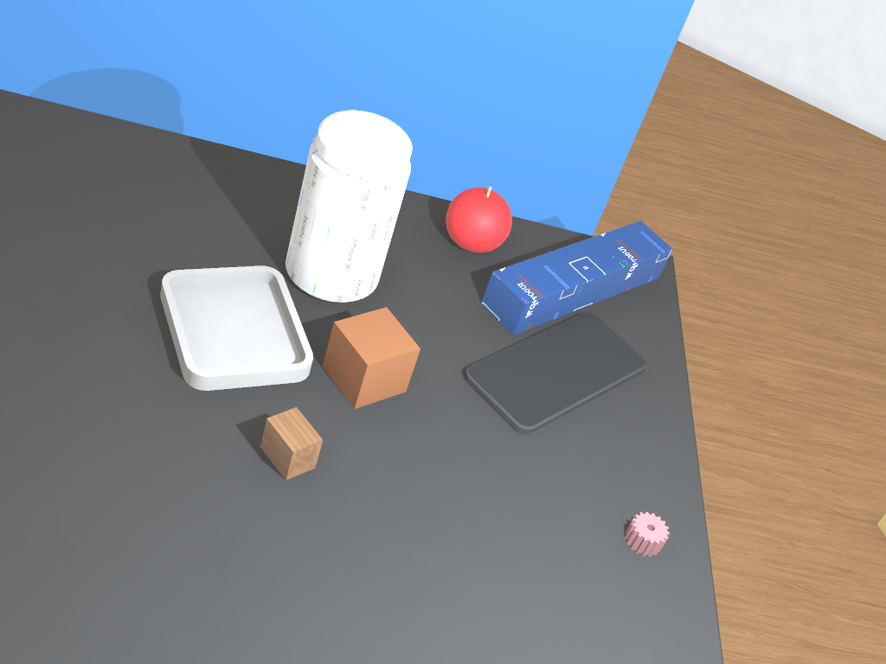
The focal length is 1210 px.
How far from the point at <291, 251> is the cube near <370, 357>? A rough figure will do. 0.15 metres
Range to the cube near <370, 357>? A rough figure will do. 0.90 metres
Tell me if the block near <291, 443> is beyond 2 metres from the camera. Reply YES or NO. NO
Is the gear near <646, 533> out past 0.4 metres from the camera? Reply YES or NO. YES
how far behind the tray near <234, 328>, depth-wise, is the point at <555, 218>? A rough figure will do. 0.63 metres
